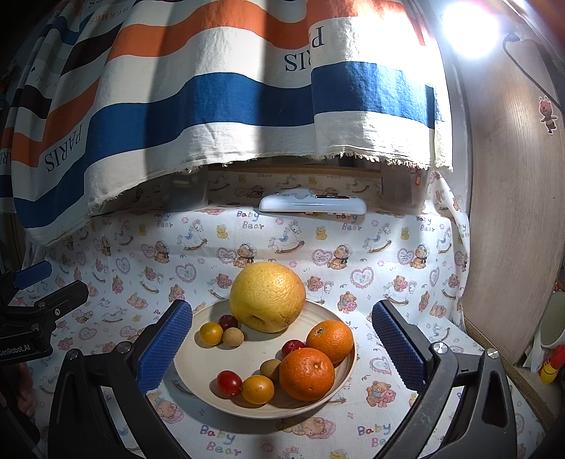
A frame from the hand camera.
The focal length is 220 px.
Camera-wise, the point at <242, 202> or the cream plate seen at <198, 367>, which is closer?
the cream plate seen at <198, 367>
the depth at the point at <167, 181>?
around 28.4 centimetres
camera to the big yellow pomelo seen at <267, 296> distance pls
around 22.2 centimetres
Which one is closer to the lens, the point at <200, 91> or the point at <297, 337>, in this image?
the point at <200, 91>
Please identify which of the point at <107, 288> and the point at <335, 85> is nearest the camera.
the point at <335, 85>
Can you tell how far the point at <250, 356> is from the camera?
around 21.4 centimetres
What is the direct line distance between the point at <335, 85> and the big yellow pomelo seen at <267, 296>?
around 24.6 centimetres
